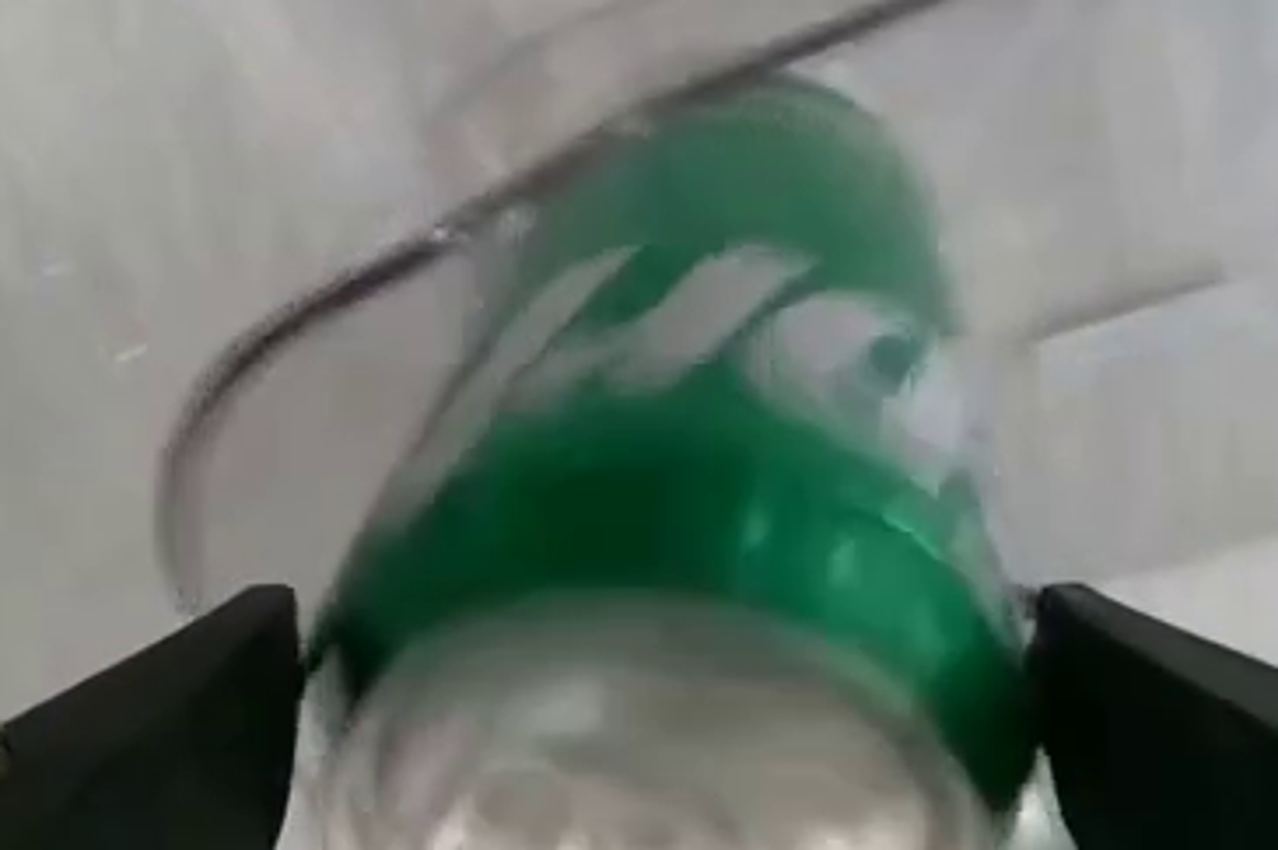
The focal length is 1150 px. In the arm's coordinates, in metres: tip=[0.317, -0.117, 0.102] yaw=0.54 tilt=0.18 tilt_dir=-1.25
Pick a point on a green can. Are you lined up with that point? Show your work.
Green can: pixel (691, 746)
Where the gripper would land: (680, 632)
Gap right in the image ≈ 0.000 m
Gap up in the image ≈ 0.000 m
Image right, in the arm's axes = (cos(yaw), sin(yaw)) = (cos(0.54), sin(0.54)) = (0.858, 0.514)
Image up, in the arm's axes = (-sin(yaw), cos(yaw)) = (-0.514, 0.858)
Move = gap right · image right + gap up · image up = 0.000 · (0.858, 0.514) + 0.000 · (-0.514, 0.858) = (0.000, 0.000) m
Target = tip + move = (0.317, -0.117) + (0.000, 0.000) = (0.317, -0.117) m
Length of the move = √(0.000² + 0.000²) = 0.000 m
Lined up (within 0.02 m)? 0.000 < 0.02, so yes
